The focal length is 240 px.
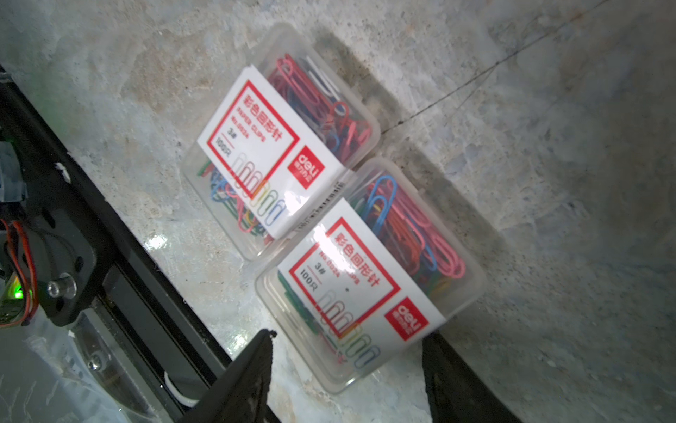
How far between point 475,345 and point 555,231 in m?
0.051

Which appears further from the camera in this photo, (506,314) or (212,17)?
(212,17)

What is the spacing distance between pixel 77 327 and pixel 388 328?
208mm

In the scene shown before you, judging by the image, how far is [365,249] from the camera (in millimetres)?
81

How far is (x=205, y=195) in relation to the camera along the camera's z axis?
0.338ft

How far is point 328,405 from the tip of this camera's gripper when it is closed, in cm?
4.4

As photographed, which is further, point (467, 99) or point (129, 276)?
point (129, 276)

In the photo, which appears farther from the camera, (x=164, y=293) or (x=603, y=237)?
(x=164, y=293)

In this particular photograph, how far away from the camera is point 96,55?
0.136 metres

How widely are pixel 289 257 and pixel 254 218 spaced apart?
20 mm

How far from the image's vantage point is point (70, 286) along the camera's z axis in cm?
14.1

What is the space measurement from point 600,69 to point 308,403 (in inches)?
6.84

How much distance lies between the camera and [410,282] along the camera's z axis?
78 millimetres

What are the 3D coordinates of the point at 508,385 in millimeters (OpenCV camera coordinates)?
(65, 65, 94)

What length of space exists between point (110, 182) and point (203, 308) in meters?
0.092

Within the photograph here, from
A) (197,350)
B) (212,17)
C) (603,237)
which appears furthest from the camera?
(197,350)

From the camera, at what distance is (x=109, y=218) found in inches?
5.73

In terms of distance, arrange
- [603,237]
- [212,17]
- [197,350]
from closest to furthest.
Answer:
[603,237] < [212,17] < [197,350]

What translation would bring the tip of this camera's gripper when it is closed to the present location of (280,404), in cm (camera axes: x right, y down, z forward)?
(-3.3, 4.4, 2.8)

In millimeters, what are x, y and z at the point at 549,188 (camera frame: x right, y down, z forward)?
(75, -7, 87)

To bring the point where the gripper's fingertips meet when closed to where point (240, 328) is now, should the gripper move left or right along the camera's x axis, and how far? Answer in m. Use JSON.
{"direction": "left", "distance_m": 0.055}

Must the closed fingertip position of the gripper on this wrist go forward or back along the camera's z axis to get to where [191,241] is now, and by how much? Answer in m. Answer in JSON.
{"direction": "forward", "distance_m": 0.035}

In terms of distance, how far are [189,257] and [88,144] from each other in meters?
0.095

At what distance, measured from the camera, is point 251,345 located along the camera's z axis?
83 mm

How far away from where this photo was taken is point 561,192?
0.086 metres

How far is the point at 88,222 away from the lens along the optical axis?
0.467 ft

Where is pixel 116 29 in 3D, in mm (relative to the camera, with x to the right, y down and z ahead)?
(-125, -92, 130)
